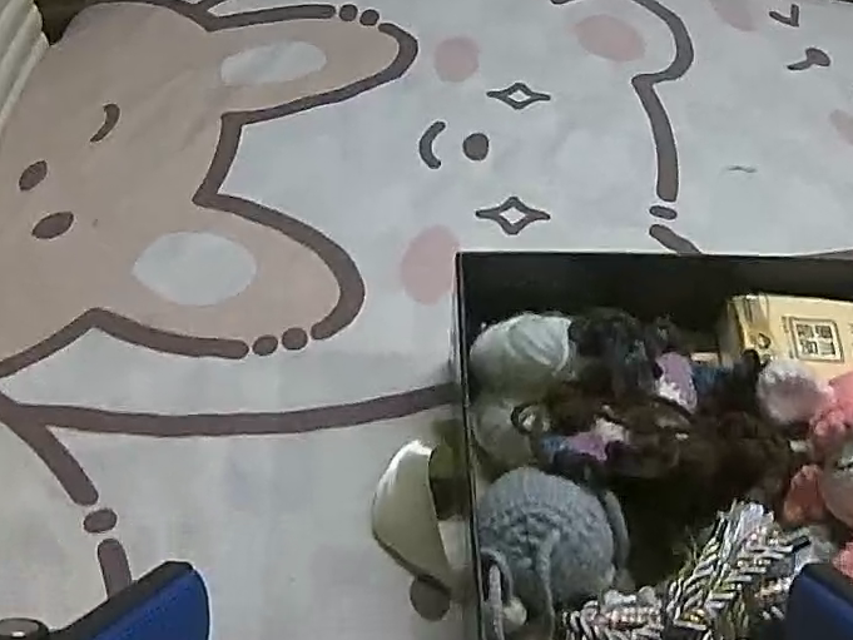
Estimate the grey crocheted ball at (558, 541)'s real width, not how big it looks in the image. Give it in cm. Just about 4.2 centimetres.
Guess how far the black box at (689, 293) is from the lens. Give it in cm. It's roughly 39.0 centimetres from the lens.
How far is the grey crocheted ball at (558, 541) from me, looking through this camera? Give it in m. That's 0.307 metres.
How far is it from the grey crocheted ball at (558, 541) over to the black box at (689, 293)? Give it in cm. Best guess: 13.4 centimetres.
